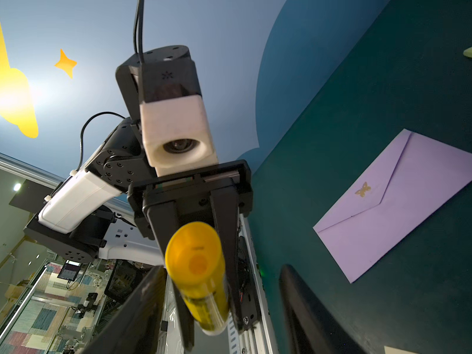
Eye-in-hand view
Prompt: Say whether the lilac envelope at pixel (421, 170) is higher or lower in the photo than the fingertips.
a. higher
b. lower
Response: a

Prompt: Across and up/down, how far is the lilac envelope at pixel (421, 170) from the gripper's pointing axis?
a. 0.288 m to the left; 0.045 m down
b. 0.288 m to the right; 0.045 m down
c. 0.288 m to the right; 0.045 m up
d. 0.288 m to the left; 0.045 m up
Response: b

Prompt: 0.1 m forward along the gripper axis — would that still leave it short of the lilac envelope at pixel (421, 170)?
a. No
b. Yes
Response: b

